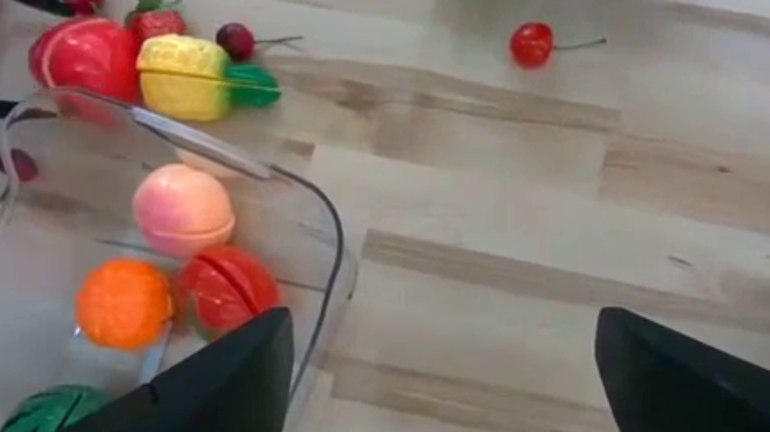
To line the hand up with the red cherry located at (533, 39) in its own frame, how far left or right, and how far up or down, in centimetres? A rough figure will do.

6 cm to the right, 4 cm up

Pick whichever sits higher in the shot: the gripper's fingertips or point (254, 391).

the gripper's fingertips

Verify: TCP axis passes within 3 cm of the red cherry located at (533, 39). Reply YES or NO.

NO

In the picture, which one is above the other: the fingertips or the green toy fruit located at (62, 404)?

the fingertips

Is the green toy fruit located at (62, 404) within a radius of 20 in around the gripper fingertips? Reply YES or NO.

YES

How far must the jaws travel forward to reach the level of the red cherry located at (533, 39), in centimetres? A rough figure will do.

26 cm

